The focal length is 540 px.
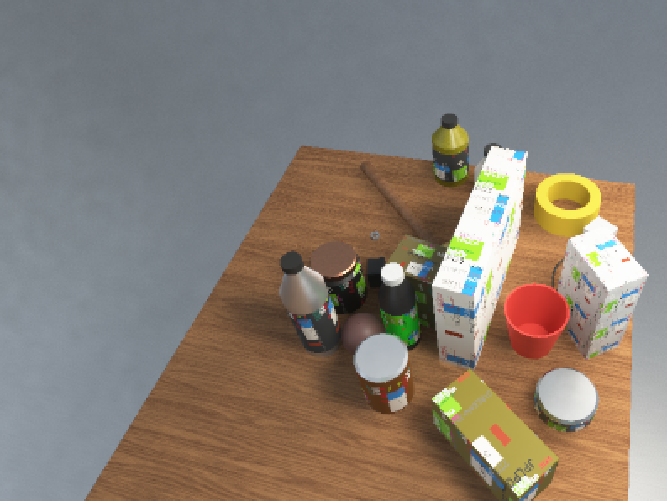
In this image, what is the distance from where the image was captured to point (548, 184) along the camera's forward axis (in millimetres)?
941

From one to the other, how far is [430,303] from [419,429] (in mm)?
181

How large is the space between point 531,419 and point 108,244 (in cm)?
210.8

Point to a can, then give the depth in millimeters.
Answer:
(565, 399), 700 millimeters

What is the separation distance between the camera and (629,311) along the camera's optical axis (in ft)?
2.261

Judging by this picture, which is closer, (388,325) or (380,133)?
(388,325)

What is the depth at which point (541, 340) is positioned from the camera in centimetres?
71.8

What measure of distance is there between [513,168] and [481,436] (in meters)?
0.382

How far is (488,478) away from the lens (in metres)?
0.658

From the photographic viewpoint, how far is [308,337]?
82.0cm

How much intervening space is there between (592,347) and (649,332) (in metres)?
1.147

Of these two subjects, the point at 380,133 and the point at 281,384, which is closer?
the point at 281,384

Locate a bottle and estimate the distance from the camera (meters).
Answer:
(399, 306), 0.748 meters

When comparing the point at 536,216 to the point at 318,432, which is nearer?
the point at 318,432

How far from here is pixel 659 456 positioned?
1.418 m

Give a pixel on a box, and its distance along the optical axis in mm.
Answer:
(598, 290), 652 mm

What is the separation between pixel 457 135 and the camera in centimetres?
97.3

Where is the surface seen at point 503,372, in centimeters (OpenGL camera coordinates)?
(25.4, -18.3, -78.1)

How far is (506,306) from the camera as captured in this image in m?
0.753

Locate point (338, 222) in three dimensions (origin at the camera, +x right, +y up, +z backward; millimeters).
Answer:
(12, 53, -1048)
